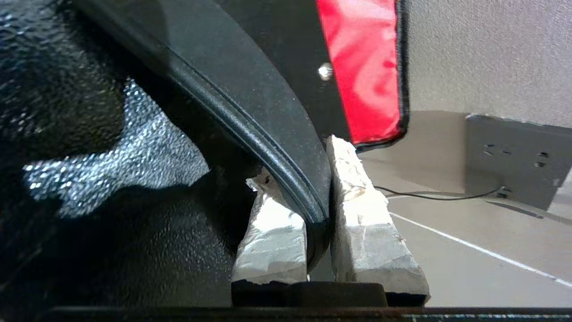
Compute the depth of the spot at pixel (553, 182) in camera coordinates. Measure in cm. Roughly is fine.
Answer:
27 centimetres
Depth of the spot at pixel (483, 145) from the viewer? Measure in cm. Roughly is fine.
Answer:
29 centimetres
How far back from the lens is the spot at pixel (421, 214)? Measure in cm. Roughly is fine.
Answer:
49 centimetres
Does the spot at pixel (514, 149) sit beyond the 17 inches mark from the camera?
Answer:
no
